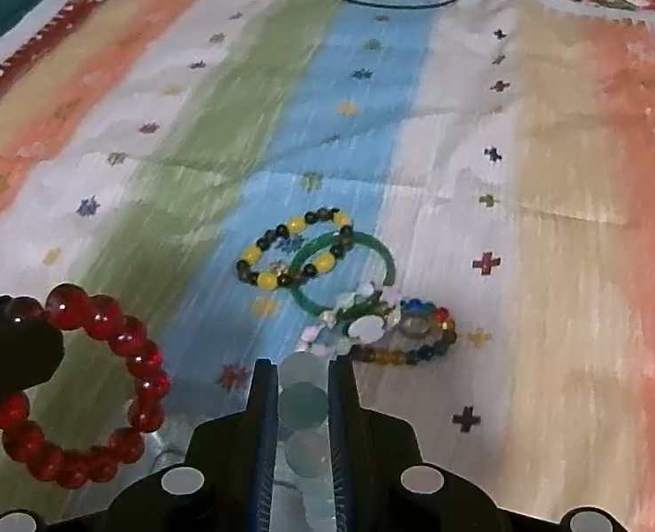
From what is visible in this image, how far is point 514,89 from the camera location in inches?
19.48

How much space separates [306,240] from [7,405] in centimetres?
28.6

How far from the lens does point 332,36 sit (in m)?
0.590

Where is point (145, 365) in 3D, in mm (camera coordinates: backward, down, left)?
(-164, 32, 57)

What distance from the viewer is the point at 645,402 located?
289 millimetres

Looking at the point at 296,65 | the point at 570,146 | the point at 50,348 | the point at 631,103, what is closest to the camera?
the point at 50,348

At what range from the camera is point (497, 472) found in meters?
0.274

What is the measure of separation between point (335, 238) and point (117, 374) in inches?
7.07

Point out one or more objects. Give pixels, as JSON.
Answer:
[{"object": "red bead bracelet", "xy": [101, 387]}]

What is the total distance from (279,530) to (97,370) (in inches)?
6.30

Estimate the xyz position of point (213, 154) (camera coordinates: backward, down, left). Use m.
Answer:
(-0.471, -0.099, 0.102)

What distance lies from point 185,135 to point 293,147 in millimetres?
110

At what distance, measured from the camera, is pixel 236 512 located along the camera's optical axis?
7.5cm

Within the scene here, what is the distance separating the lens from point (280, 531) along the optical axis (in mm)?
261

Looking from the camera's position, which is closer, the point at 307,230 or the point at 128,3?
the point at 307,230

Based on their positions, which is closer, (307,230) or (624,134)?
(307,230)

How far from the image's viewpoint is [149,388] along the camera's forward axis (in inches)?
6.56

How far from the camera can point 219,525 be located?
73 mm
